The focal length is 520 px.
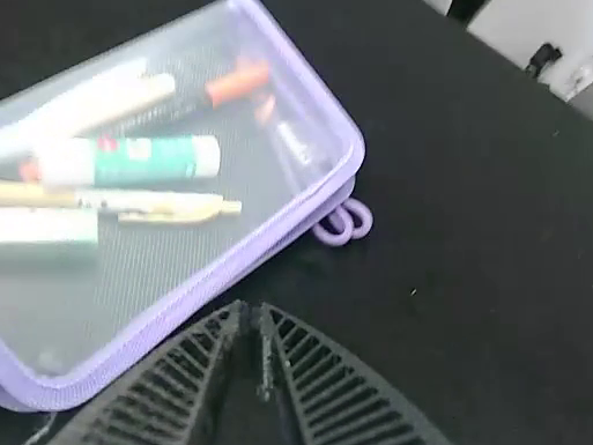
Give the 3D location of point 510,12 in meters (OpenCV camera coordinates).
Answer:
(0.701, -0.690, 1.740)

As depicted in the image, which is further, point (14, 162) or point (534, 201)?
point (534, 201)

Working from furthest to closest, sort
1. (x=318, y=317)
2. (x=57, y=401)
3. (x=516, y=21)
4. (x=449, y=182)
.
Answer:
(x=516, y=21), (x=449, y=182), (x=318, y=317), (x=57, y=401)

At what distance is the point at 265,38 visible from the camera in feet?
1.12

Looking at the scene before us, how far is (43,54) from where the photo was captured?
0.28 meters

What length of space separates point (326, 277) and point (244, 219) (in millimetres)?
56

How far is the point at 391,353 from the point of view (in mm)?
280

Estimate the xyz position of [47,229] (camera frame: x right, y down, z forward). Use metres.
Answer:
(-0.114, 0.003, 0.240)

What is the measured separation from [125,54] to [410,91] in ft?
0.63

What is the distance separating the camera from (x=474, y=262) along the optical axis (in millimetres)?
331

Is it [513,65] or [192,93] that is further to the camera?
[513,65]

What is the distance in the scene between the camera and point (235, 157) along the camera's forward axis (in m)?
0.29

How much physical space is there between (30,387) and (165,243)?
8.6cm

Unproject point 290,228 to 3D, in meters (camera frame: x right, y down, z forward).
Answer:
(-0.003, 0.003, 0.289)

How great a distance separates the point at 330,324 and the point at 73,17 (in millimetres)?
225

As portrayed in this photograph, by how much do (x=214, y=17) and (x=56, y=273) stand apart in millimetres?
188

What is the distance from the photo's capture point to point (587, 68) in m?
1.36

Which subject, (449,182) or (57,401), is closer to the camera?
(57,401)

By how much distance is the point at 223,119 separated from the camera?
0.30 meters

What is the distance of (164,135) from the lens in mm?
282

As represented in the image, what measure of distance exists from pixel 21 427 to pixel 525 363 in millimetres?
268

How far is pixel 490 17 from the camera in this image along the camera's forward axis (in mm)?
1799

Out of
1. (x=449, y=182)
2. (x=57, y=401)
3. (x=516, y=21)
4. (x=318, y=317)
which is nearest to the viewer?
(x=57, y=401)
